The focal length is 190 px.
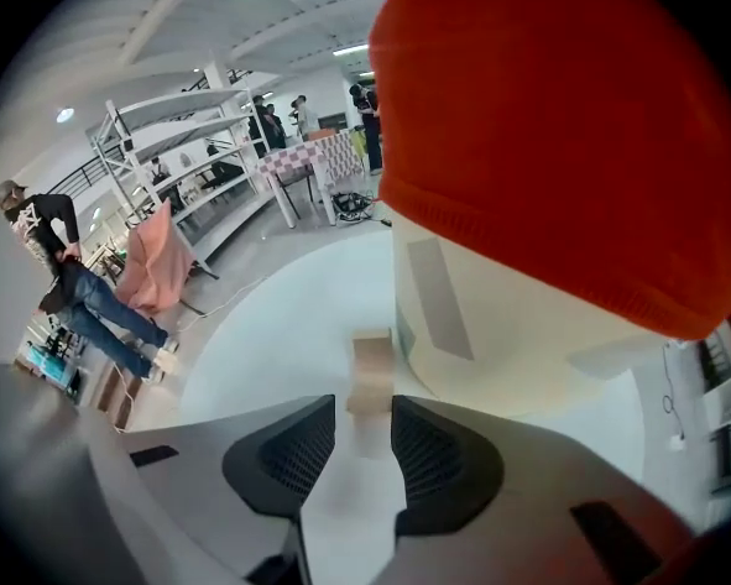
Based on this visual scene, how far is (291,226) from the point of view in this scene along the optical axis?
6.008 ft

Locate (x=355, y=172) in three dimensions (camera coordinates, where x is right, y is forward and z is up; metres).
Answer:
(-0.106, 1.862, 1.320)

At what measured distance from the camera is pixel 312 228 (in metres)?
1.758

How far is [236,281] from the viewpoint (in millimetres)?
1419

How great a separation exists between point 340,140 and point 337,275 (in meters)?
1.917

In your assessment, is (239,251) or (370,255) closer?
(370,255)

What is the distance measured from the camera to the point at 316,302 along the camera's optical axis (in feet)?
0.669

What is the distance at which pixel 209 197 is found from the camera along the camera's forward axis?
5.126 ft

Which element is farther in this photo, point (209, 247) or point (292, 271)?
point (209, 247)

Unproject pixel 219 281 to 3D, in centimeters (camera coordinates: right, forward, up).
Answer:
(-136.1, 148.0, 11.9)

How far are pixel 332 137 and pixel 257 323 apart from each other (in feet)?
5.991

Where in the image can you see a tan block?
(370,375)

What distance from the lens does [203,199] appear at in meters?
1.523

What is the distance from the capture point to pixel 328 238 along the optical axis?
1575 mm

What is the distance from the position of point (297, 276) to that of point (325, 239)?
56.13 inches

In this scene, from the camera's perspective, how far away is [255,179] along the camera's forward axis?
8.491 ft

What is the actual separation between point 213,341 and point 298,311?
11.8 cm

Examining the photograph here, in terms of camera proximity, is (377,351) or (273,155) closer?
(377,351)
